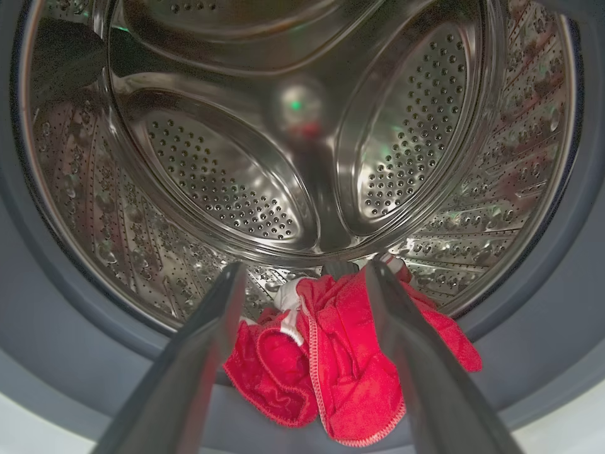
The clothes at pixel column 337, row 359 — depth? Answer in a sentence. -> The camera sees the clothes at pixel column 337, row 359 at a depth of 0.208 meters.
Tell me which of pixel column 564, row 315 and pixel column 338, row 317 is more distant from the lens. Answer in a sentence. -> When pixel column 564, row 315 and pixel column 338, row 317 are compared by camera distance, the farther is pixel column 338, row 317.
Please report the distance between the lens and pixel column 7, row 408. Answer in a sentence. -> In camera coordinates, pixel column 7, row 408 has a depth of 0.165 meters.
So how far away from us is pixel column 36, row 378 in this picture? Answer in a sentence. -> Along the camera's viewing axis, pixel column 36, row 378 is 0.157 meters out.
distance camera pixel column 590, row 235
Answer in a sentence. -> The distance from the camera to pixel column 590, row 235 comes out to 0.126 meters.
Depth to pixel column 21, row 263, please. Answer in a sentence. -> From the look of it, pixel column 21, row 263 is 0.179 meters from the camera.
